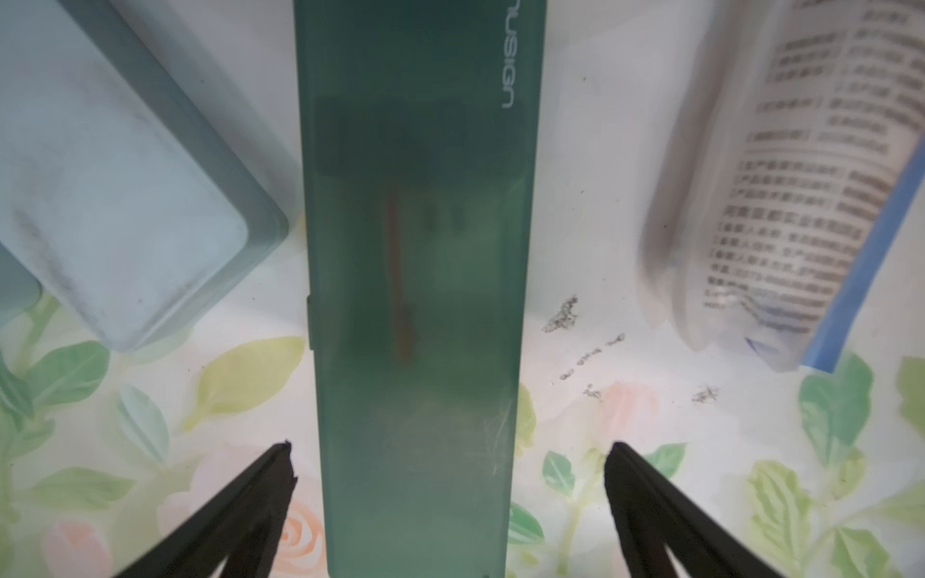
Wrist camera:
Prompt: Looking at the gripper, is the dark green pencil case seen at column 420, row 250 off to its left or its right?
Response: left

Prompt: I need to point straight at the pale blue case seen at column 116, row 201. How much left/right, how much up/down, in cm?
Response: left by 10.1, up by 6.4

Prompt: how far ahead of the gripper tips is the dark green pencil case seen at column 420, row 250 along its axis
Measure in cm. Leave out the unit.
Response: 3.3

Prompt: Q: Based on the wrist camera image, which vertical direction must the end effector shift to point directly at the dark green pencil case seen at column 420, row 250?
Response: up

